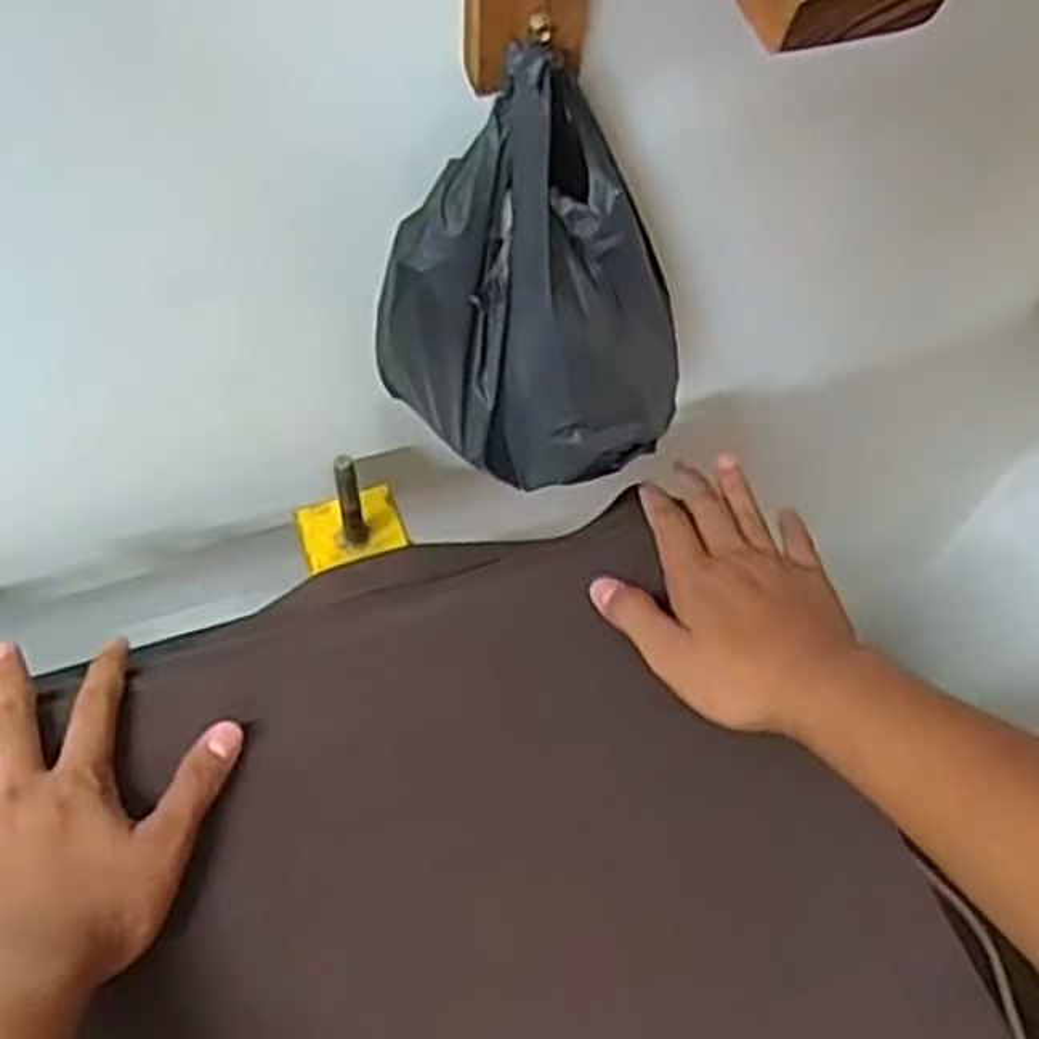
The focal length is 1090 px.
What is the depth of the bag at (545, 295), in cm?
52.7
